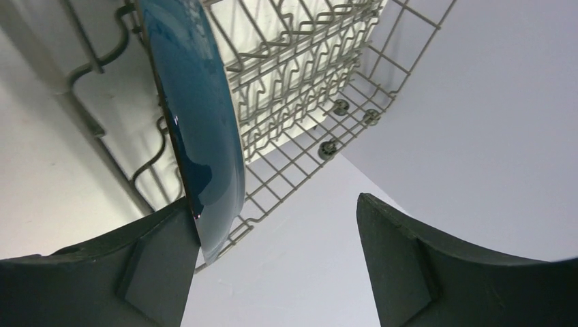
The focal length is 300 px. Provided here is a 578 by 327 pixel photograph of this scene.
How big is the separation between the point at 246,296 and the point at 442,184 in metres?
0.38

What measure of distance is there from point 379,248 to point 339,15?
13.03 inches

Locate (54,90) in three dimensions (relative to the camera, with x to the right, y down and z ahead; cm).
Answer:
(-14.6, -4.5, 18.4)

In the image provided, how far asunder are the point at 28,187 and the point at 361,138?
521 mm

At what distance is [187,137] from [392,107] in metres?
0.49

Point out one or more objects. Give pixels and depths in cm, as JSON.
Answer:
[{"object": "dish rack", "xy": [300, 61], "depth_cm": 37.7}, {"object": "dark blue dish", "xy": [198, 116], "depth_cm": 10.2}]

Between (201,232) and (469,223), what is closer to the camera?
(201,232)

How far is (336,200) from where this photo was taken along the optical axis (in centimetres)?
58.0

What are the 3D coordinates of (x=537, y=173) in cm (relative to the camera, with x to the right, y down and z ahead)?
(36.3, 1.5, 42.4)

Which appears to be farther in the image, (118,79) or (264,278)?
(264,278)

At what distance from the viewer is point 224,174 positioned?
117mm

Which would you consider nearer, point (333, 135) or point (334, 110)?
point (333, 135)

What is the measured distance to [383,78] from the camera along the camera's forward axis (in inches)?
20.29

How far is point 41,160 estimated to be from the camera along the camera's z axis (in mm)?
211

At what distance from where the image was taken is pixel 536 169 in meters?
0.42

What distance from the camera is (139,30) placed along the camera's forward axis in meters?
0.19

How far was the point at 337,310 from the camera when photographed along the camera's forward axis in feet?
1.47

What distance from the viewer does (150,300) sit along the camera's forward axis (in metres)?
0.09
